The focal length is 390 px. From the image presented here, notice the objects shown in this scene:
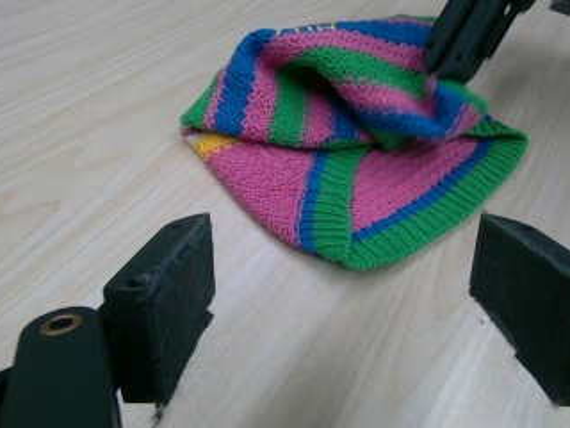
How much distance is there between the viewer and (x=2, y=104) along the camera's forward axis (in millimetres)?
223

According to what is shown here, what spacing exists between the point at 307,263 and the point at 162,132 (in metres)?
0.111

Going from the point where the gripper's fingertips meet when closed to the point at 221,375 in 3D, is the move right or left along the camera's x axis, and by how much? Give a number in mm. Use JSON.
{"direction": "left", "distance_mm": 40}

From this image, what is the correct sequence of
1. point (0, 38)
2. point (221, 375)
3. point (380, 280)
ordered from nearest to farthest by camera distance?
point (221, 375) → point (380, 280) → point (0, 38)

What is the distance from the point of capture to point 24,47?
0.257 meters

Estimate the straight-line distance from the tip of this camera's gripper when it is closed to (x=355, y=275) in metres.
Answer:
0.060

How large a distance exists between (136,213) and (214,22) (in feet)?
0.592

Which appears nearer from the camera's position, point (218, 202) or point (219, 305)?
point (219, 305)

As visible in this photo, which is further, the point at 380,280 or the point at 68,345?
the point at 380,280

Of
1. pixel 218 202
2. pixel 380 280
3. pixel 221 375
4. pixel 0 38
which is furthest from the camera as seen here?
pixel 0 38

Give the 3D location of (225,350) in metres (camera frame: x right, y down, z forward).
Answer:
(-0.022, 0.051, 0.147)

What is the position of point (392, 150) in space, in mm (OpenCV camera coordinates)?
(58, -34, 206)

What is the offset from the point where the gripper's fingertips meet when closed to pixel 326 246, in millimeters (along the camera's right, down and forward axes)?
(1, 7, 55)

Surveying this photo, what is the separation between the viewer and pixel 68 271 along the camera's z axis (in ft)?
0.536

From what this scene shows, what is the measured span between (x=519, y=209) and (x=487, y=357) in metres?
0.088

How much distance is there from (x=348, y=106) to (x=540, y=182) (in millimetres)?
119

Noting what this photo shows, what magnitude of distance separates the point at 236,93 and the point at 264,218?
6.6cm

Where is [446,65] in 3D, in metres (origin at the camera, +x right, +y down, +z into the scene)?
(0.075, -0.070, 0.175)

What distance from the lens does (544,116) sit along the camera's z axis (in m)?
0.246

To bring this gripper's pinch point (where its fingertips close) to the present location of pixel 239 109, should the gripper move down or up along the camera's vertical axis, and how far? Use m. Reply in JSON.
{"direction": "up", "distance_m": 0.060}

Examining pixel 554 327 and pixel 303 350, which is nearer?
pixel 554 327

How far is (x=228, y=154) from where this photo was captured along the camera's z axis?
199mm

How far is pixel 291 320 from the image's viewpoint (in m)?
0.155

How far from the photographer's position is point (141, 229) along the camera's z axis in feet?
0.584

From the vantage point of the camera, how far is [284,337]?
0.150 meters

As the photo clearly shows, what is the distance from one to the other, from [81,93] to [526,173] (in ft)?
0.860

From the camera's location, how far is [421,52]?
0.629 ft
